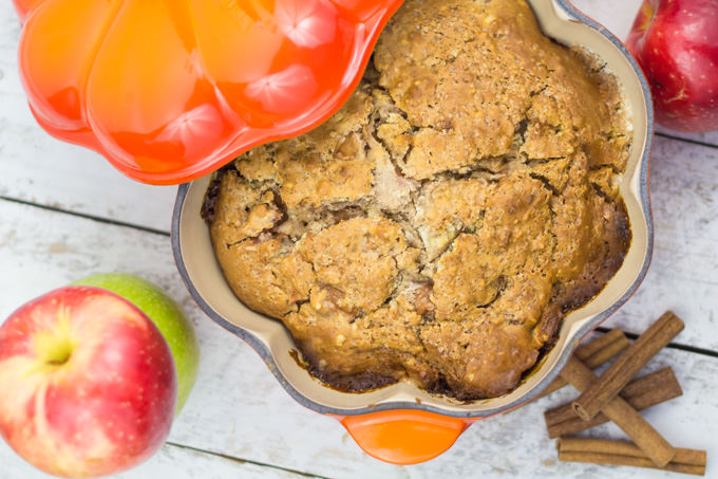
[request] Please check if the cinnamon stick at (627, 455)'s width goes beyond 0.03 m. Yes or no?
[reply] no
[request] Check the length of the cinnamon stick at (627, 455). Give it in m. Reply in plain English.
[reply] Roughly 0.083 m at its longest.
[request] Work out how far the cinnamon stick at (627, 455) is from the camera's viewpoint. Give it in m. Reply in plain English.
[reply] 0.572 m.
[request] Report the depth value at the baking dish handle at (403, 434). Give it in m. Reply in plain English.
[reply] Its depth is about 0.489 m.
